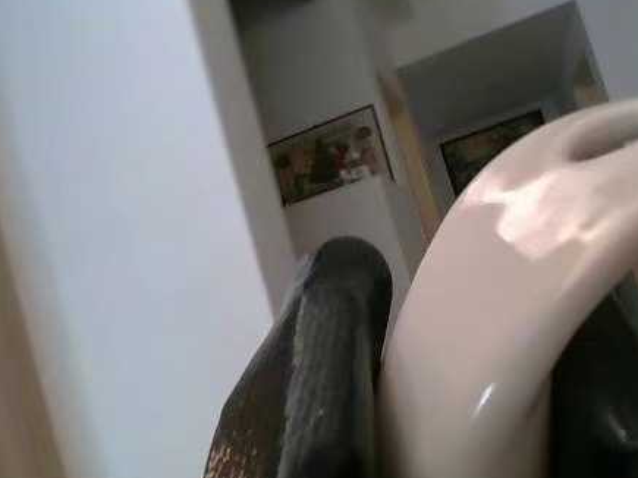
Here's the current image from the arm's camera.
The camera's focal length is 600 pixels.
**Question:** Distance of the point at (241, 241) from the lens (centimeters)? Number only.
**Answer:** 87.5

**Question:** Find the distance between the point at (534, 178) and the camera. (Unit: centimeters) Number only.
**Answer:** 6.5

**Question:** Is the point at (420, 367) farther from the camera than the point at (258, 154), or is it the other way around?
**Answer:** point at (258, 154)

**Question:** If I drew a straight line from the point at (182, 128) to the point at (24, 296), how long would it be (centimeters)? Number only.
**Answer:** 38.8

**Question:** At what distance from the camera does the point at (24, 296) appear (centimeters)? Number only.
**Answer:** 98.0

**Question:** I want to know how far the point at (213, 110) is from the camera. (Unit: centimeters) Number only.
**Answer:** 88.6

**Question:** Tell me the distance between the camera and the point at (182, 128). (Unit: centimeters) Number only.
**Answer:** 89.5

